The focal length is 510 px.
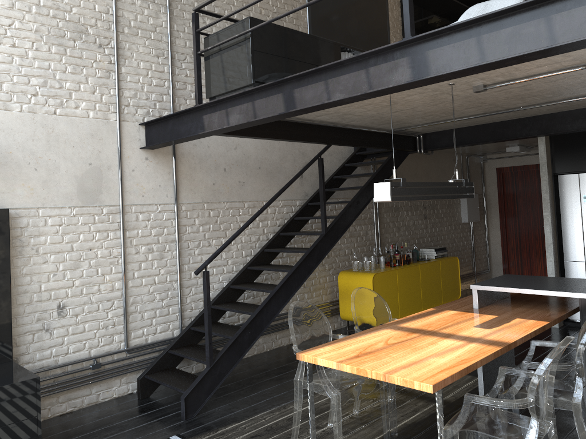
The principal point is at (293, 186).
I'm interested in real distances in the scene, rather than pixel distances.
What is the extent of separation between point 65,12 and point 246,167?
236 centimetres

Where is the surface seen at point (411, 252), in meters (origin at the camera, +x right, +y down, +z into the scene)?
(1.65, 0.91, 7.04)

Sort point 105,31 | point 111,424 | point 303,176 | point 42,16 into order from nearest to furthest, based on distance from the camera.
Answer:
point 111,424 < point 42,16 < point 105,31 < point 303,176

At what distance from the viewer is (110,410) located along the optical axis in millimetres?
4236

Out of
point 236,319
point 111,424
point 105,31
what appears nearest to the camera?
point 111,424

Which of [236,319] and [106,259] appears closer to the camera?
[106,259]

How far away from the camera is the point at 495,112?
498 centimetres

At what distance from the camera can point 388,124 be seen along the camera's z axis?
5.53 metres

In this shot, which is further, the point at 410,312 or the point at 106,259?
the point at 410,312

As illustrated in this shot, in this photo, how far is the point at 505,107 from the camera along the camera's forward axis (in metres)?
4.80

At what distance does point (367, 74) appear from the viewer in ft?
9.83

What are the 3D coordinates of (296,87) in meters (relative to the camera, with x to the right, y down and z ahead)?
(0.02, -0.67, 3.42)

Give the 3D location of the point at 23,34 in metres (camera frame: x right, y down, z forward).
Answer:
(-2.22, -1.26, 4.18)

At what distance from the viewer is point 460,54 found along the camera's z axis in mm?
2579

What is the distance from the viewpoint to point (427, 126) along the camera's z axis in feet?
18.1

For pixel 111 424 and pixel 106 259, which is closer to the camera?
pixel 111 424

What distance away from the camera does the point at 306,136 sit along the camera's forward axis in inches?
196

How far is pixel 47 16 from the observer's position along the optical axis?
171 inches

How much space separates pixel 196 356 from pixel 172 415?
51cm

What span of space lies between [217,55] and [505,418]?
3.20 meters

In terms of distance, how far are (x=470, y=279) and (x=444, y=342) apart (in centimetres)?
664

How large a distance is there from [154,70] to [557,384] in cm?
427

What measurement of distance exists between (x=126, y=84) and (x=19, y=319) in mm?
2239
